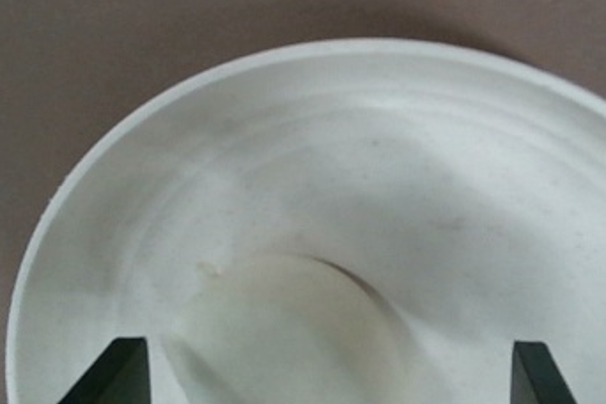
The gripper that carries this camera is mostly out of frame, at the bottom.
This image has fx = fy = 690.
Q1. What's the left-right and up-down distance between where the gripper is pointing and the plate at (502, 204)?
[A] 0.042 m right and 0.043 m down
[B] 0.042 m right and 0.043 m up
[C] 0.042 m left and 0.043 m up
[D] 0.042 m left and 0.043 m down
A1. [B]

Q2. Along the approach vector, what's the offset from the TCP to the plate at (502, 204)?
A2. 0.007 m

